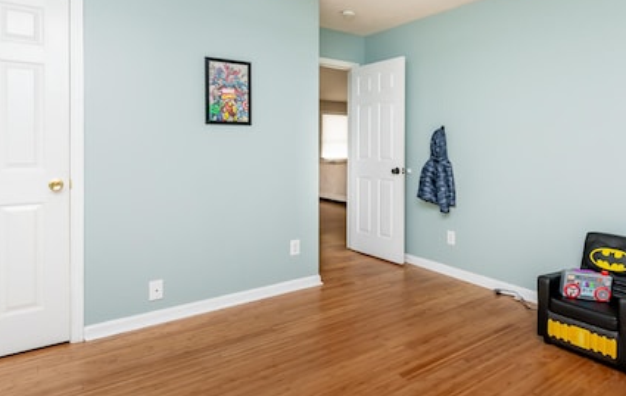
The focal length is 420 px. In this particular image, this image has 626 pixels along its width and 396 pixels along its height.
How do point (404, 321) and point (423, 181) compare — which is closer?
point (404, 321)

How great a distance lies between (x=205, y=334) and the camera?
2861mm

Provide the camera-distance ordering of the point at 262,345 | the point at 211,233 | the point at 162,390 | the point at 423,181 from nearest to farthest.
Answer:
the point at 162,390
the point at 262,345
the point at 211,233
the point at 423,181

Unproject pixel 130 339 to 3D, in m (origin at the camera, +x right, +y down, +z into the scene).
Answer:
(-1.11, 0.86, 2.85)

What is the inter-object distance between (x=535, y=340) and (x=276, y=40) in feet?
9.31

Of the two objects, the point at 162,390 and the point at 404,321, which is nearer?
the point at 162,390

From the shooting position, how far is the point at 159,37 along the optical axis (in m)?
2.86

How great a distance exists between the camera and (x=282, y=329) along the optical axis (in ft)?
9.46

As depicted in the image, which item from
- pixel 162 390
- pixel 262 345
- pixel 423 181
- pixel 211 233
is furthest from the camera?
pixel 423 181

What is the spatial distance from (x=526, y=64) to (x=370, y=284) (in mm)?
2251

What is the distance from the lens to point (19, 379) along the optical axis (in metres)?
2.45

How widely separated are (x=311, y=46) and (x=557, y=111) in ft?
6.68

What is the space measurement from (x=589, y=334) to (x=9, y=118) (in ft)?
11.5

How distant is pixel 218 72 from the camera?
3063 millimetres

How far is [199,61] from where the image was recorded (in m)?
3.01

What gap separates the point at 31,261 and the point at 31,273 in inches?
2.7

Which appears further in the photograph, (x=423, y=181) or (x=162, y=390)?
(x=423, y=181)

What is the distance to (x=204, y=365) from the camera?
248 centimetres

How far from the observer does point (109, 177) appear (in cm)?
282

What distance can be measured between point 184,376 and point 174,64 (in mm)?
1946

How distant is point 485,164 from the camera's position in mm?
3455

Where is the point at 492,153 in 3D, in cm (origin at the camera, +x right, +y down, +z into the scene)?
(155, -38, 338)

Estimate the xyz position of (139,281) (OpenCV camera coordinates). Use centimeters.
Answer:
(-112, 54, 298)
